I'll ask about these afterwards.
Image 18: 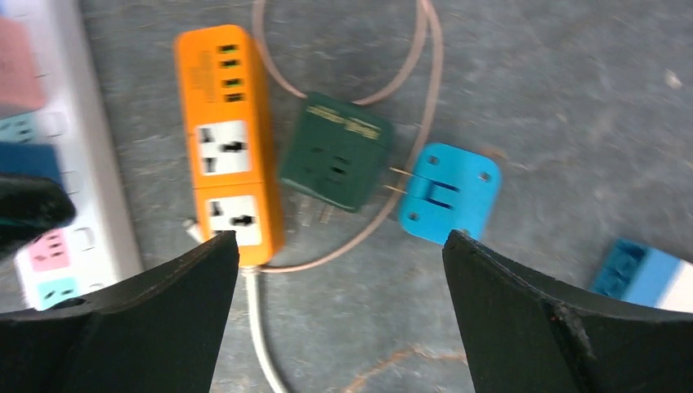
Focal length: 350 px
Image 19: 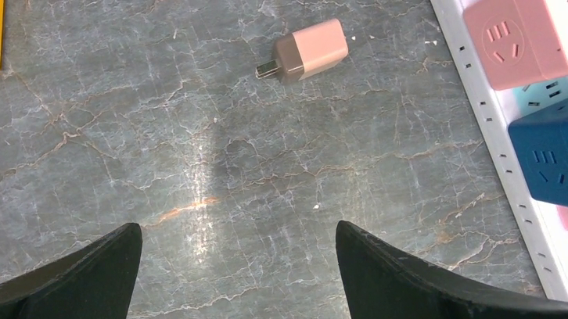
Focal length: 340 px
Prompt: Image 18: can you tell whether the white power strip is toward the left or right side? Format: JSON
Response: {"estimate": "left"}

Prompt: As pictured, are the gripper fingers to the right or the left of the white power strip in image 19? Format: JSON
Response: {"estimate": "left"}

